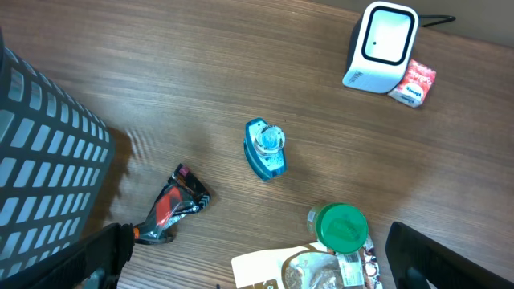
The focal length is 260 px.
Is it at most 9 cm in a straight line from the gripper's fingertips to the small blue bottle?
A. No B. Yes
-> A
Across the image, toward the dark wrapper, which way does the green-lidded jar need to go? Left or right?
A. left B. right
-> A
To drag the small blue bottle across to the dark wrapper, does it go up or down in the image?
A. down B. up
-> A
When the small blue bottle is moved over to the dark wrapper, does it end up farther from the camera or closer to it?
A. farther B. closer
-> A
Up or down in the image: which way must the green-lidded jar move to reach the small blue bottle?
A. up B. down
-> A
